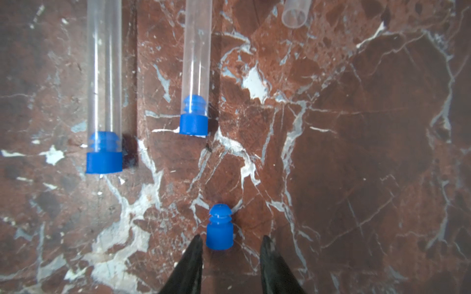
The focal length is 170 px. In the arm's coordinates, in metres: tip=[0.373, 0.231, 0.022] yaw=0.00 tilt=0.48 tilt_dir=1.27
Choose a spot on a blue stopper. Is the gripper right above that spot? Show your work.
Blue stopper: at (219, 230)
Where the gripper would land: (231, 242)
Gap right in the picture ≈ -0.007 m
Gap up in the picture ≈ 0.007 m
Picture right, in the arm's axes = (cos(yaw), sin(yaw)) = (cos(0.00), sin(0.00)) = (1.000, 0.000)
Picture up, in the arm's axes = (-sin(yaw), cos(yaw)) = (0.000, 1.000)
Move = gap right * picture right + gap up * picture up = -0.007 * (1.000, 0.000) + 0.007 * (0.000, 1.000) = (-0.007, 0.007) m
Goal = tip + move = (0.373, 0.231) + (-0.007, 0.007) = (0.366, 0.238) m
Distance to move = sqrt((-0.007)^2 + 0.007^2) = 0.010 m
Lined up (within 0.02 m)? 0.010 < 0.02, so yes
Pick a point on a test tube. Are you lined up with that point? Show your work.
Test tube: at (103, 10)
Where the gripper would land: (231, 242)
Gap right in the picture ≈ -0.073 m
Gap up in the picture ≈ 0.122 m
Picture right, in the arm's axes = (cos(yaw), sin(yaw)) = (cos(0.00), sin(0.00)) = (1.000, 0.000)
Picture up, in the arm's axes = (-sin(yaw), cos(yaw)) = (0.000, 1.000)
Move = gap right * picture right + gap up * picture up = -0.073 * (1.000, 0.000) + 0.122 * (0.000, 1.000) = (-0.073, 0.122) m
Goal = tip + move = (0.373, 0.231) + (-0.073, 0.122) = (0.300, 0.353) m
Distance to move = sqrt((-0.073)^2 + 0.122^2) = 0.142 m
Lined up (within 0.02 m)? 0.142 >= 0.02, so no
